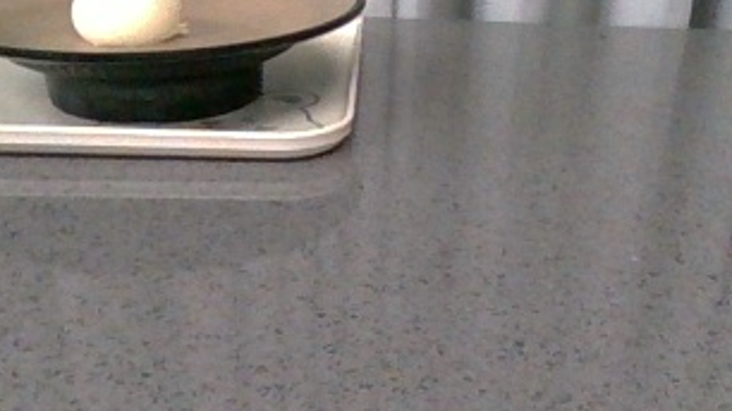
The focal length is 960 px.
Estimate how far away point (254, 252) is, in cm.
35.8
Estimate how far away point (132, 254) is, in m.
0.35
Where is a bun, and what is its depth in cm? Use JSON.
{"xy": [125, 3], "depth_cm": 47.9}
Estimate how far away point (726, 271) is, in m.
0.35
